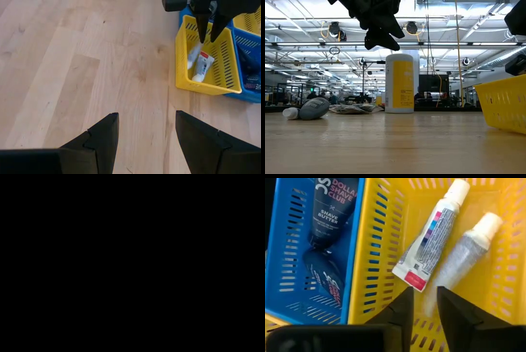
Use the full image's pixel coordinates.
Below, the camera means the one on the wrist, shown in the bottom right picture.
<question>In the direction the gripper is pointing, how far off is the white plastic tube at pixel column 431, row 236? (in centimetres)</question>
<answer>3.8</answer>
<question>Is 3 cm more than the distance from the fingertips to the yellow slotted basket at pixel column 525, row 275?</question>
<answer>no</answer>
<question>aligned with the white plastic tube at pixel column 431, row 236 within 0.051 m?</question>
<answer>yes</answer>
